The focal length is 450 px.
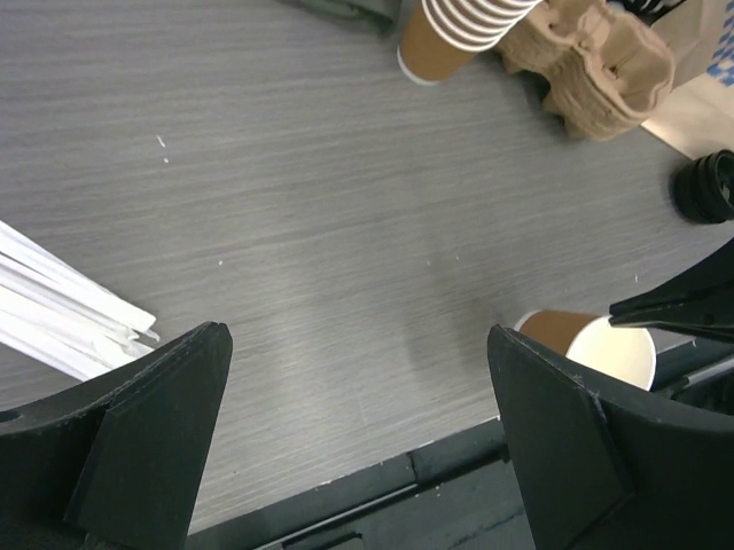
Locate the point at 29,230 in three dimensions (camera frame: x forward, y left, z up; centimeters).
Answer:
(35.5, 27.1, 3.7)

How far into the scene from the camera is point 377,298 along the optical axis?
44.3cm

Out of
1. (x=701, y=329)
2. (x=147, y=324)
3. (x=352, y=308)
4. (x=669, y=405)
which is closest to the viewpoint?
(x=669, y=405)

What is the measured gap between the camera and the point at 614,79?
0.51 metres

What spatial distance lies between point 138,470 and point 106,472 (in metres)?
0.01

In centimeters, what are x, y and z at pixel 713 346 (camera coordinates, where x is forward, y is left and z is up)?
(59.1, -45.9, -9.2)

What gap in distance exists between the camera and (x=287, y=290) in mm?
416

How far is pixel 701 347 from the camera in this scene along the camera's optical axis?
58.3 centimetres

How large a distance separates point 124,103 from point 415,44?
0.891 ft

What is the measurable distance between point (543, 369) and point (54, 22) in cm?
47.6

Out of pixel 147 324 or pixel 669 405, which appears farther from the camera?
pixel 147 324

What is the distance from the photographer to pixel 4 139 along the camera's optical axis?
1.172 feet

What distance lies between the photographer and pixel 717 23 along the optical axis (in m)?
0.49

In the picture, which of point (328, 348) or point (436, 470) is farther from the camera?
point (436, 470)

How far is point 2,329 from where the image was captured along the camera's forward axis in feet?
1.10

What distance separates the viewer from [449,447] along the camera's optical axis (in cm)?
46.3

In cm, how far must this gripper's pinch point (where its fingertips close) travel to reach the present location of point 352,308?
28.5

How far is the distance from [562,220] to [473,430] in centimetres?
26.2

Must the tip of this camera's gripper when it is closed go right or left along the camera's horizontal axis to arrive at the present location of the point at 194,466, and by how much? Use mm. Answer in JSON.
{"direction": "left", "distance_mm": 43}

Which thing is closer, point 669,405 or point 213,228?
point 669,405

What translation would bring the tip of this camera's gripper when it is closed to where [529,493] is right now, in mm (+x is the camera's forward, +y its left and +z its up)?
(-36, -44, -37)

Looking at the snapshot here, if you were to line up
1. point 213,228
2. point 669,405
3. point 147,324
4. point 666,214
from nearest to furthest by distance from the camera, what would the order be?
point 669,405, point 147,324, point 213,228, point 666,214

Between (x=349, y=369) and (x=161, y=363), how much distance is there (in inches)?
13.00

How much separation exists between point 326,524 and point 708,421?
0.41m

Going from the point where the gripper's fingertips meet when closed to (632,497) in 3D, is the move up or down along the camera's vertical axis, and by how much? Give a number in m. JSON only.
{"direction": "down", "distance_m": 0.017}

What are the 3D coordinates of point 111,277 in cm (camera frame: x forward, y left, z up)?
(37.1, 21.3, 0.0)

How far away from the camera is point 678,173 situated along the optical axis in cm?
59.8
